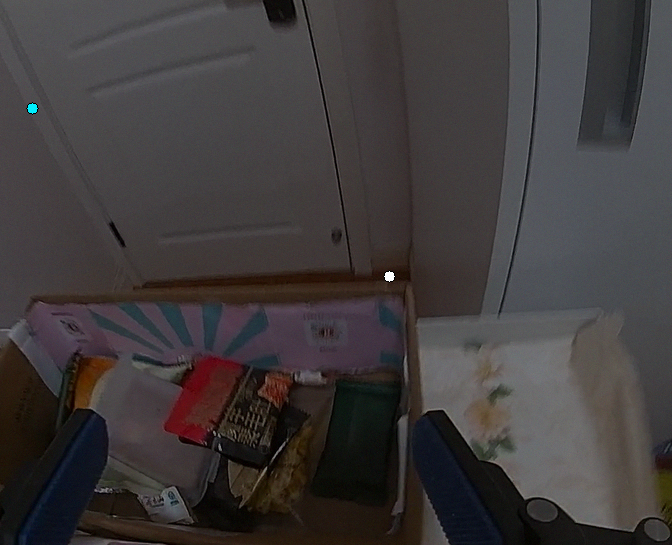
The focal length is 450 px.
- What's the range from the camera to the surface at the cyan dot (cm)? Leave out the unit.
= 100.1
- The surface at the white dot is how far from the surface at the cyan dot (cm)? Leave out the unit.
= 120.4
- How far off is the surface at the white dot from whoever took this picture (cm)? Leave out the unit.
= 144.7
